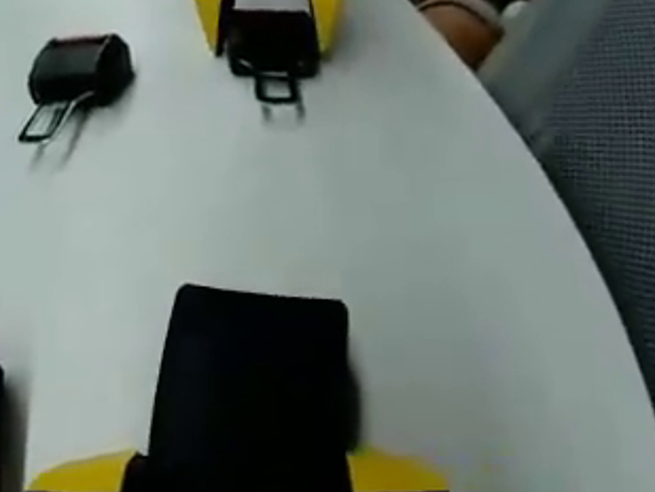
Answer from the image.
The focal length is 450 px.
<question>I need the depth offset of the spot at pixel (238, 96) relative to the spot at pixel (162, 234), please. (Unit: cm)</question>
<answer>5.7 cm</answer>
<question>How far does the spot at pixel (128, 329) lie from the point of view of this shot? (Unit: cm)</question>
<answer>14.0 cm</answer>
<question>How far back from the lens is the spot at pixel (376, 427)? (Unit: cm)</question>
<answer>13.5 cm</answer>
